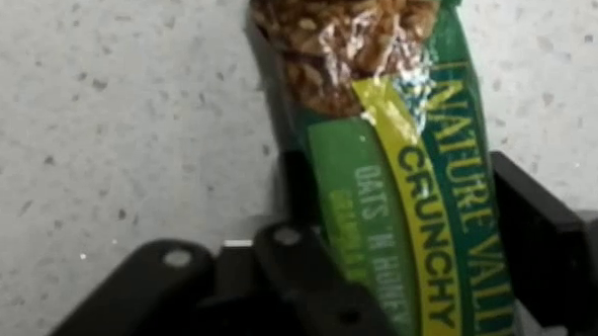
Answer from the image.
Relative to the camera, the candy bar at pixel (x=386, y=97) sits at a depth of 0.146 meters.
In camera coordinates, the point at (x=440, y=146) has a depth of 0.147 meters.
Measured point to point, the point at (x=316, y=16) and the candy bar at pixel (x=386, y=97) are 0.021 meters apart.
